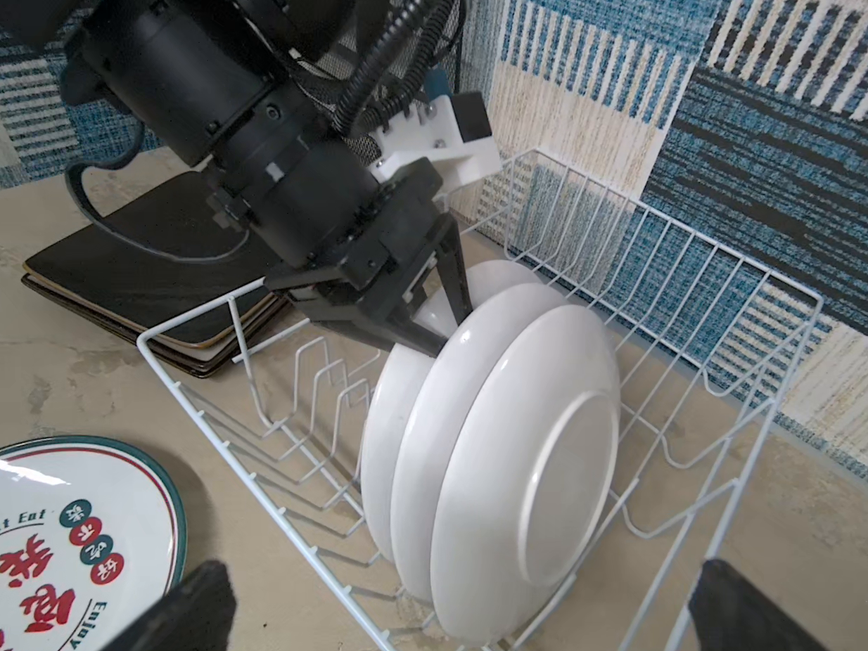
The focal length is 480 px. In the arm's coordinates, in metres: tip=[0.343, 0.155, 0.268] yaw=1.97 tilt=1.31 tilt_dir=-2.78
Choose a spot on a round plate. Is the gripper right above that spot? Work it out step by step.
Round plate: at (534, 456)
Spot straight below the gripper: below the image
Error right in the image ≈ 0.054 m
Error up in the image ≈ 0.101 m
Image right, in the arm's axes = (cos(yaw), sin(yaw)) = (cos(1.97), sin(1.97)) = (-0.389, 0.921)
Image up, in the arm's axes = (-sin(yaw), cos(yaw)) = (-0.921, -0.389)
Move = error right * image right + error up * image up = 0.054 * (-0.389, 0.921) + 0.101 * (-0.921, -0.389) = (-0.114, 0.010) m
New position = tip + move = (0.343, 0.155) + (-0.114, 0.010) = (0.229, 0.165) m
Length of the move = sqrt((-0.114)^2 + 0.010^2) = 0.114 m
Lined up (within 0.02 m)? 0.114 >= 0.02, so no
